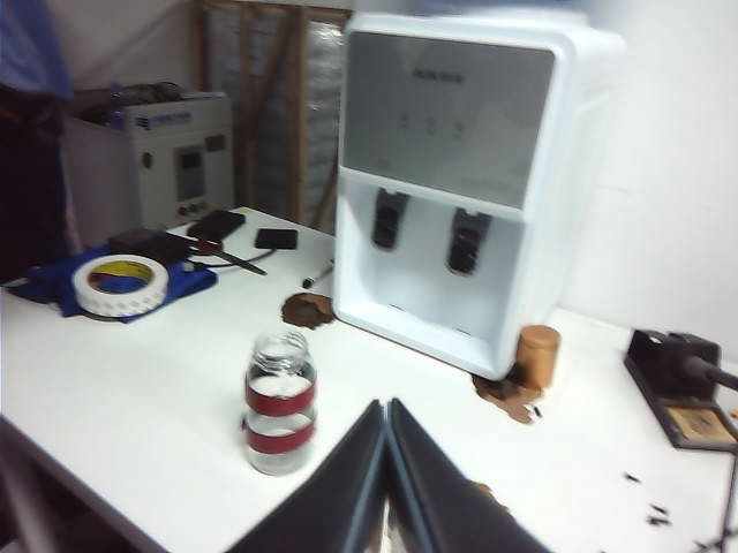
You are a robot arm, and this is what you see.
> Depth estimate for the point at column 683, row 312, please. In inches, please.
I'd estimate 28.9 inches.
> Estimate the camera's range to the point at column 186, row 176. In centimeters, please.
211.9 centimeters.
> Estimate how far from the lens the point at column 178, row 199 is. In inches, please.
It's about 83.5 inches away.
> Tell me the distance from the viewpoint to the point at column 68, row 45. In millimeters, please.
2050 millimeters from the camera.
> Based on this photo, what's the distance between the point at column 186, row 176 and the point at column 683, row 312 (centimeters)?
I'd say 188.1 centimeters.
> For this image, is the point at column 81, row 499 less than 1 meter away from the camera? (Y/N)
Y
